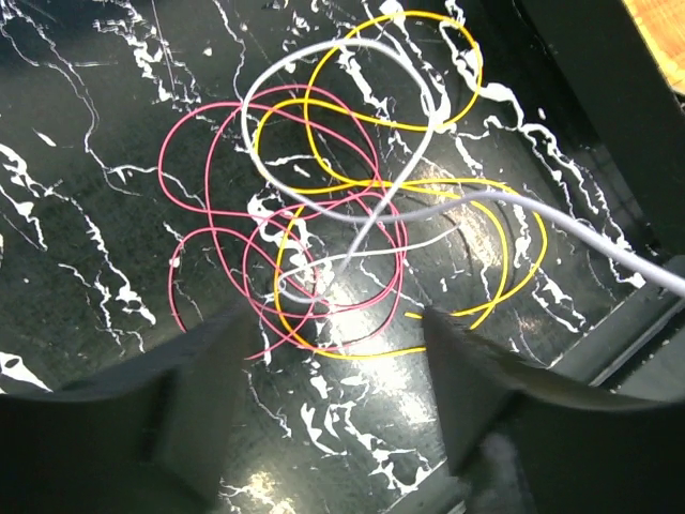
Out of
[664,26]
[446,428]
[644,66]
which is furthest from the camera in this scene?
[664,26]

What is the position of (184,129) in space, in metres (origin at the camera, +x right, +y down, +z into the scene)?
(-0.093, -0.077, 0.241)

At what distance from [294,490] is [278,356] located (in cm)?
8.0

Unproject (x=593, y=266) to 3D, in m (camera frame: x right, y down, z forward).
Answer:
(0.175, 0.004, 0.290)

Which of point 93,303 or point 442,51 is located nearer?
point 93,303

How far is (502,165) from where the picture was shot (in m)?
0.280

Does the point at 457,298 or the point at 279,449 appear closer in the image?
the point at 279,449

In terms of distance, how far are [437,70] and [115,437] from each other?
10.98 inches

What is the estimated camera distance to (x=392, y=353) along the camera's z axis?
0.258 metres

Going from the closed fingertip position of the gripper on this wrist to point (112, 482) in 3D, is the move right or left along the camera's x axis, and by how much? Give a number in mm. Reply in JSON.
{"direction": "left", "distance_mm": 34}

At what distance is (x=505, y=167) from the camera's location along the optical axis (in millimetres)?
280

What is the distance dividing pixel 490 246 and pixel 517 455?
0.220 metres

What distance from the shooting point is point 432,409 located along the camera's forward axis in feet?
0.861

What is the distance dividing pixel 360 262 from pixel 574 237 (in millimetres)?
154

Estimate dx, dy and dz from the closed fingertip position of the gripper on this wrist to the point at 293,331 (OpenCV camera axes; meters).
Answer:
(-0.027, 0.022, 0.094)

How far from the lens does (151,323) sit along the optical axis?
0.764 feet

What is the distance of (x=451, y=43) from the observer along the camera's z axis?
0.909 feet

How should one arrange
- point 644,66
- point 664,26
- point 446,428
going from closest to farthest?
point 446,428, point 644,66, point 664,26

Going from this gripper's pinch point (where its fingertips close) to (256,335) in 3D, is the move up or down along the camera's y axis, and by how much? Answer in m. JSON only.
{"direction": "down", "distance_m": 0.024}

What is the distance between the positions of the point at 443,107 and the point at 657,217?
15.5 centimetres

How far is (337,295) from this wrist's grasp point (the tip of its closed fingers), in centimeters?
10.5

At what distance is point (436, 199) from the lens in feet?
0.885

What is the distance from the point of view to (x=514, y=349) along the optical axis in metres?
0.276

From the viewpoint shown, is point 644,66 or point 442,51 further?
point 442,51

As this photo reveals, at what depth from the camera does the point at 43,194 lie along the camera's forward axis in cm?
22.5

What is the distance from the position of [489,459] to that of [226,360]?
0.072 m

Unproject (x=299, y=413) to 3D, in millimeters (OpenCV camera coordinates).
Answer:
(-27, 90, 246)
